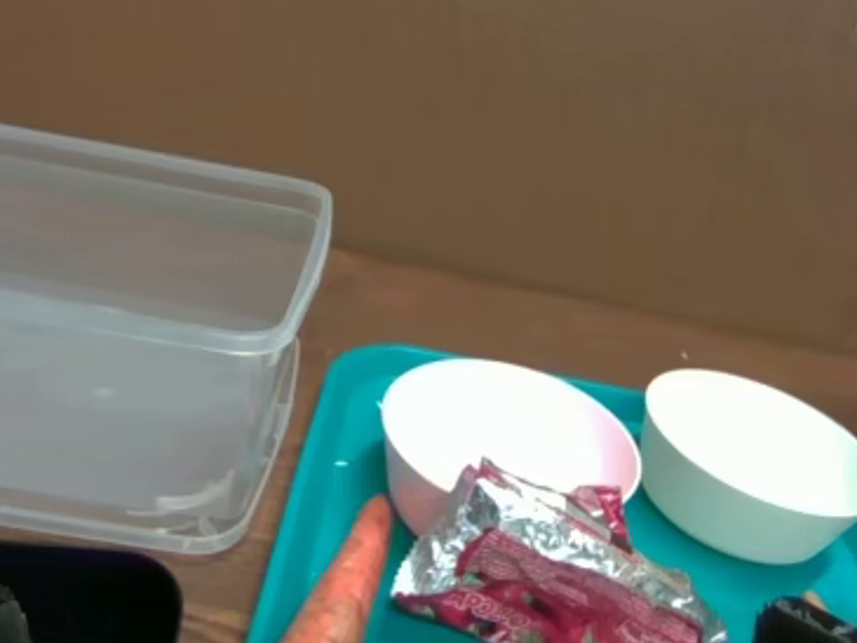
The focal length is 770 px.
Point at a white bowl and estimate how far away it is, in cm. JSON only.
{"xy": [752, 451], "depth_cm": 42.2}
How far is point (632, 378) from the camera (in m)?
0.519
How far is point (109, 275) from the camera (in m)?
0.444
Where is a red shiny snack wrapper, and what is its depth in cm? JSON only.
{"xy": [522, 571], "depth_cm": 27.1}
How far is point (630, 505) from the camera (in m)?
0.392
